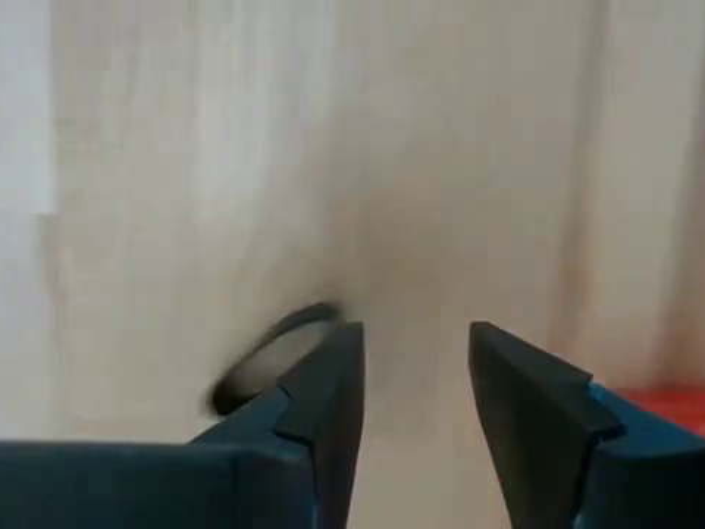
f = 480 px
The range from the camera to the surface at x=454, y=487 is 194mm.
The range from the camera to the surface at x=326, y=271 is 178mm.
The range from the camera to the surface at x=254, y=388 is 182mm.
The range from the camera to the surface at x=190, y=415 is 182mm.
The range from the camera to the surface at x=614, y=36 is 172mm.
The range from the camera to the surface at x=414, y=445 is 190mm.
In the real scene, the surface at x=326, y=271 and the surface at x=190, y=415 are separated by 75mm, point to point.
